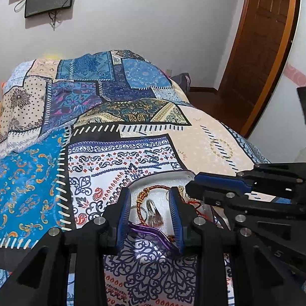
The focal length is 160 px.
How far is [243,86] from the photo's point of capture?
1542 mm

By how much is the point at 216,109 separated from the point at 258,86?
2.067ft

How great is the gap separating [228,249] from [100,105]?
1.104ft

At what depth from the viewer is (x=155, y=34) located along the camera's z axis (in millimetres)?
1177

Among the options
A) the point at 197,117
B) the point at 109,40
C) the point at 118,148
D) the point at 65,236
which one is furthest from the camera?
the point at 109,40

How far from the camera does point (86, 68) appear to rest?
1.853 ft

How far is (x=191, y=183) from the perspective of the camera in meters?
0.141

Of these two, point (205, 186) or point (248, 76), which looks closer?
point (205, 186)

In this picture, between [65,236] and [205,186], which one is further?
[205,186]

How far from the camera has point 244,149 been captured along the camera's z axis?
0.305 m

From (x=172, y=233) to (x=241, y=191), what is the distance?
0.237ft

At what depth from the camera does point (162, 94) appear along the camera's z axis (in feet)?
1.934

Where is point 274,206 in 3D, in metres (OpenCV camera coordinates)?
(0.083, 0.036, 0.077)

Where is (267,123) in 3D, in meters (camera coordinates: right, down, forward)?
(0.869, -0.225, 0.919)

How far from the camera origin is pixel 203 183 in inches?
5.32

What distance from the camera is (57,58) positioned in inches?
37.97

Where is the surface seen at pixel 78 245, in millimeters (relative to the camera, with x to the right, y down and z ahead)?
(-35, 44, 57)

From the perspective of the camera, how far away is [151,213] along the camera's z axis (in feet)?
0.477

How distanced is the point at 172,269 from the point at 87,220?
0.352ft

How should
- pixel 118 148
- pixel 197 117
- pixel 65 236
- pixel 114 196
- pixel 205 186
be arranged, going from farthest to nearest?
1. pixel 197 117
2. pixel 118 148
3. pixel 114 196
4. pixel 205 186
5. pixel 65 236

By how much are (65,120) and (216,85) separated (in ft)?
7.384

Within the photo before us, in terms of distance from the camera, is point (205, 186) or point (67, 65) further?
point (67, 65)

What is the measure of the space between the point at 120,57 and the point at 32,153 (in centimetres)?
62.2
